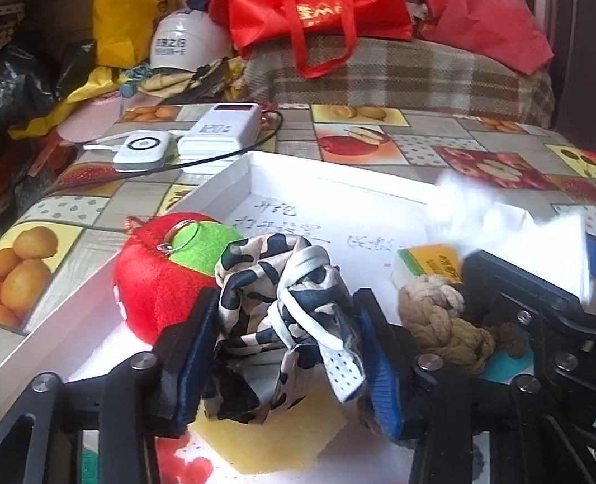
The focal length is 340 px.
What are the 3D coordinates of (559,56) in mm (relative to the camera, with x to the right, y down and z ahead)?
(670, -445, 580)

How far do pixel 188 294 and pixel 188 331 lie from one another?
36mm

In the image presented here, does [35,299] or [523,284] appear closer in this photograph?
[523,284]

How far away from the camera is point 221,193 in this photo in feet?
0.851

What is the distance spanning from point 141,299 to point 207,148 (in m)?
0.239

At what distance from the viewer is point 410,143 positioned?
1.460 ft

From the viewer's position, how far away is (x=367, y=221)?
26.6cm

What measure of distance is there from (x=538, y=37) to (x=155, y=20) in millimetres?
902

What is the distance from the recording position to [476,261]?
0.411ft

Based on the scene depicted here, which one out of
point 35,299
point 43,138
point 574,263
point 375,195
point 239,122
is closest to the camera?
point 574,263

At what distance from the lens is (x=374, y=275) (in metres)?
0.229

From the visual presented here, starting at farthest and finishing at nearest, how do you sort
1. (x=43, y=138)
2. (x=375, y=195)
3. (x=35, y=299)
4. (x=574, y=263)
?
1. (x=43, y=138)
2. (x=375, y=195)
3. (x=35, y=299)
4. (x=574, y=263)

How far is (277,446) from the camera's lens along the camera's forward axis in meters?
0.132

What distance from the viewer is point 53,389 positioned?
0.062 m

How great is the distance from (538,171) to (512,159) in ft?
0.145

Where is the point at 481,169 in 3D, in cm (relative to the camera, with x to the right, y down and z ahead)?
(23.6, -8.9, 38.9)

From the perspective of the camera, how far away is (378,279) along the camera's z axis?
226 mm

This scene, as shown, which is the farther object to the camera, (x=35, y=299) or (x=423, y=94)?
(x=423, y=94)

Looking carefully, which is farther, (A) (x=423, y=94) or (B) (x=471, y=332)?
(A) (x=423, y=94)

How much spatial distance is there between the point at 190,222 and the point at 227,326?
66mm

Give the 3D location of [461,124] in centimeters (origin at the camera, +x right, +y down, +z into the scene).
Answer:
(29.3, -20.3, 53.7)

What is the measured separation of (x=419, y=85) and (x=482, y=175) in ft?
1.220

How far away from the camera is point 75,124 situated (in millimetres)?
680
